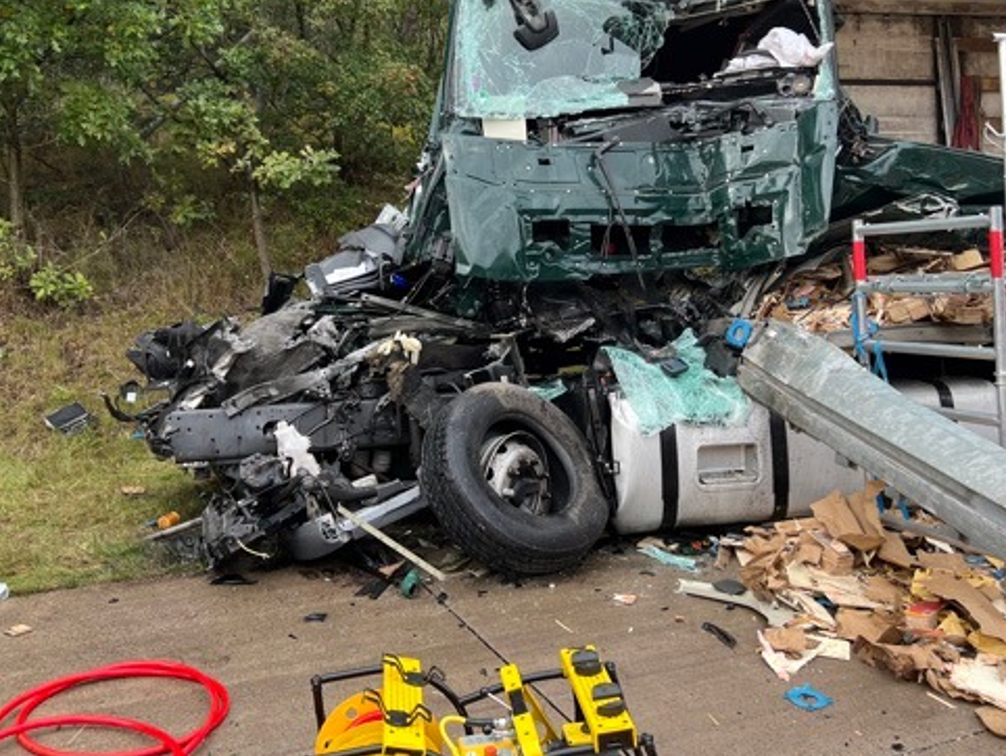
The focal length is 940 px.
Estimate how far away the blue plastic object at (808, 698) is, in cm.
287.9
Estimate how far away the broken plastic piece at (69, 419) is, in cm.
622.3
